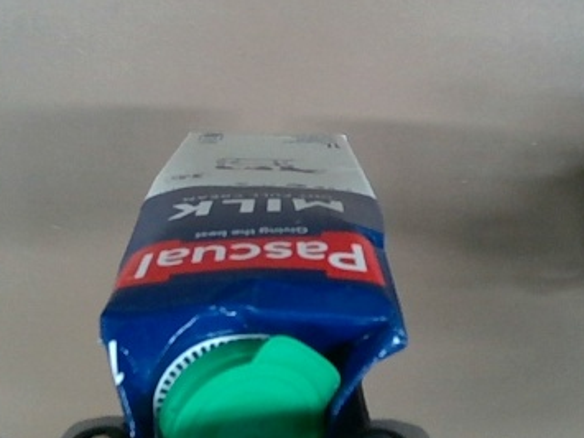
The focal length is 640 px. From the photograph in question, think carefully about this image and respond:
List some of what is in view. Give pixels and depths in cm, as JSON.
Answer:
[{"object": "milk", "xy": [259, 267], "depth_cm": 12.9}]

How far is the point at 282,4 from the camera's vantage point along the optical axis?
0.414 meters

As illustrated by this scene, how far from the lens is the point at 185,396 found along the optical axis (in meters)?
0.114

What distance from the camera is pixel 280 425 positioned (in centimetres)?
11.7

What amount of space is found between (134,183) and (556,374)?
0.355 meters

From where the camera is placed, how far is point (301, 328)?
0.394 ft

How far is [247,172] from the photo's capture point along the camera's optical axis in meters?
0.183

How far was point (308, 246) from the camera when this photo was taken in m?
0.139

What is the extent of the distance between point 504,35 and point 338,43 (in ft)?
0.368

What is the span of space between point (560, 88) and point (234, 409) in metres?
0.392

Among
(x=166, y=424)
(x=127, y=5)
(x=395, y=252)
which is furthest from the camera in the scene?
(x=395, y=252)

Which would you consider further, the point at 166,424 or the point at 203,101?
the point at 203,101

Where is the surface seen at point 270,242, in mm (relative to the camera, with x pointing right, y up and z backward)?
(-5, -5, -140)

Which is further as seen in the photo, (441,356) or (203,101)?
(441,356)

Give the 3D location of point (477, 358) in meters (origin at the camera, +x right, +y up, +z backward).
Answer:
(0.144, -0.107, -0.499)

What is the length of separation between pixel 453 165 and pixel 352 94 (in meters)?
0.088

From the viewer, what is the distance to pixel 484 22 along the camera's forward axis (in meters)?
0.417

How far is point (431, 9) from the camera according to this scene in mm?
415
